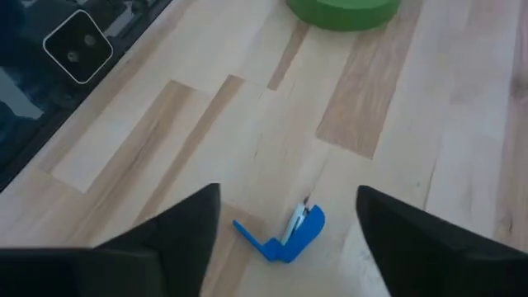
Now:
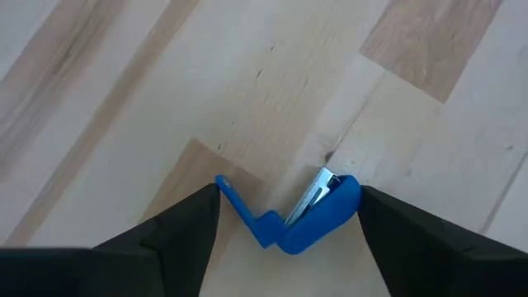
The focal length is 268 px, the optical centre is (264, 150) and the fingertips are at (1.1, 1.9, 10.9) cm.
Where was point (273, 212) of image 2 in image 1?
[274, 238]
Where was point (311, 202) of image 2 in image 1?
[294, 227]
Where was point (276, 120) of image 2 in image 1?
[270, 181]
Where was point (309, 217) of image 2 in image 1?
[295, 236]
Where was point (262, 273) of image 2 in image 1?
[272, 281]
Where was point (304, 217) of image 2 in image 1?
[291, 237]
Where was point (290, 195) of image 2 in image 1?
[284, 226]
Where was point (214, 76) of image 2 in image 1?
[227, 160]
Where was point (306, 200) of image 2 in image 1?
[291, 226]
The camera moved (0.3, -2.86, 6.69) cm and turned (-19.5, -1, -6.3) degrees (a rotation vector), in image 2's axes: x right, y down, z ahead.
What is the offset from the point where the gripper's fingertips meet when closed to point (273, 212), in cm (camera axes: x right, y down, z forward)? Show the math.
In image 1: (274, 238)
Lens distortion: small
Without the rotation = (274, 238) rotated by (19.5, 1, 6.3) degrees = (274, 145)
Parallax in y = 145 − 212 = -67 px
Pixels from centre = 145 − 150 = -5 px
Depth = (focal length × move down − pixels from centre × move ahead) / parallax = (268 × (-2.86) − (-5) × 6.69) / (-67) = (-766.48 − (-33.45)) / (-67) = -733.03 / (-67) = 10.9 cm
Right of the camera = (x − centre x) × depth / focal length = (273 − 264) × 10.9 / 268 = 0.4 cm
Down from the camera = (y − centre y) × depth / focal length = (212 − 150) × 10.9 / 268 = 2.5 cm
Offset = (right, down, depth) − fingertips = (0.4, 2.5, 10.9) − (1.1, 1.9, 10.9) = (-0.7, 0.6, 0.0) cm
Is that point where the fingertips would close? yes
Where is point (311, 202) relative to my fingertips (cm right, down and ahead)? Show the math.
In image 1: (294, 227)
Lens distortion: small
Without the rotation = (294, 227) rotated by (19.5, 1, 6.3) degrees = (294, 137)
Parallax in y = 137 − 202 = -65 px
Pixels from centre = 137 − 150 = -13 px
Depth = (focal length × move down − pixels from centre × move ahead) / parallax = (268 × (-2.86) − (-13) × 6.69) / (-65) = (-766.48 − (-86.97)) / (-65) = -679.51 / (-65) = 10.5 cm
Right of the camera = (x − centre x) × depth / focal length = (311 − 264) × 10.5 / 268 = 1.8 cm
Down from the camera = (y − centre y) × depth / focal length = (202 − 150) × 10.5 / 268 = 2.0 cm
Offset = (right, down, depth) − fingertips = (1.8, 2.0, 10.5) − (1.1, 1.9, 10.9) = (0.7, 0.1, -0.4) cm
Is that point where the fingertips would close? yes
